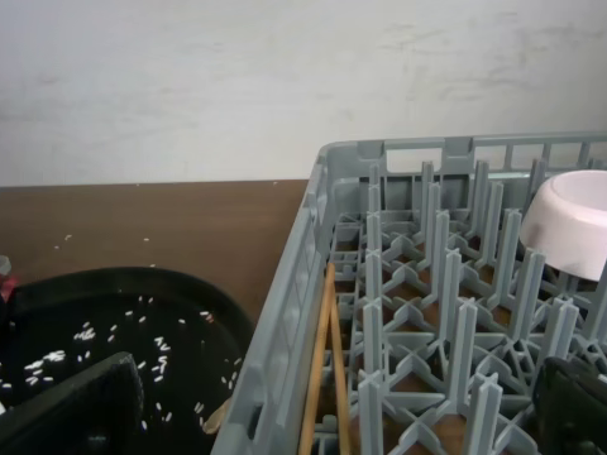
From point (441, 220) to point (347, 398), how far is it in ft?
0.505

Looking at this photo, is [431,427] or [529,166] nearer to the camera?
[431,427]

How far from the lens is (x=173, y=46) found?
585 mm

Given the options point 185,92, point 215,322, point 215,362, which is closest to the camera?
point 215,362

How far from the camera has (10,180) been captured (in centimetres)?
75.0

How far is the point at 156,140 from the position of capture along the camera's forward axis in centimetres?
66.1

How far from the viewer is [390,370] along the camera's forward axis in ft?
0.946

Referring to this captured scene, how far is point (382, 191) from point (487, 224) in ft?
0.450

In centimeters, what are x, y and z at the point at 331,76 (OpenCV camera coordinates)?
(4.0, -20.9, 56.4)

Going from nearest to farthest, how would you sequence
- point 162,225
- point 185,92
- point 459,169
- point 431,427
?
point 431,427 < point 459,169 < point 162,225 < point 185,92

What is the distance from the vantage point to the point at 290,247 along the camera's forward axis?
282 millimetres

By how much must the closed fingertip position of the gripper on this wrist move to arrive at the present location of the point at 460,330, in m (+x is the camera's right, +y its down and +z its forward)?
(0.084, 0.025, 0.135)

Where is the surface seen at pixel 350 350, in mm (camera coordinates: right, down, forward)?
(36, 92, 306)

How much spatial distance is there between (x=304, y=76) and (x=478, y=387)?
490 millimetres

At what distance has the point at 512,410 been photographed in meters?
0.246

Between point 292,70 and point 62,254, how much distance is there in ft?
1.248

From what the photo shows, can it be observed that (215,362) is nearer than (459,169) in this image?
Yes

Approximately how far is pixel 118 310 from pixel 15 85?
1.555 ft

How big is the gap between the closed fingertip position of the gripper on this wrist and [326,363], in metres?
0.219

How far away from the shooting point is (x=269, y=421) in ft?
0.662

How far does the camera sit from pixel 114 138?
672mm

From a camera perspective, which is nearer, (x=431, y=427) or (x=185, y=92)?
(x=431, y=427)

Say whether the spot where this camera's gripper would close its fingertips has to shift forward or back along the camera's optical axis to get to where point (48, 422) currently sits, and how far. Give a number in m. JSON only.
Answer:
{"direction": "back", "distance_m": 0.026}

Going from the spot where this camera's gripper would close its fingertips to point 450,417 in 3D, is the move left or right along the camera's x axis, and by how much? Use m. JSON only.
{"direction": "right", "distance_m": 0.088}

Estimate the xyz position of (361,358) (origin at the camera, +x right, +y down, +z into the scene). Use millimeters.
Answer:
(43, 97, 303)

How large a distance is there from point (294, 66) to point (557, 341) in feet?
1.561

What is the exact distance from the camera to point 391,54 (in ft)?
1.762
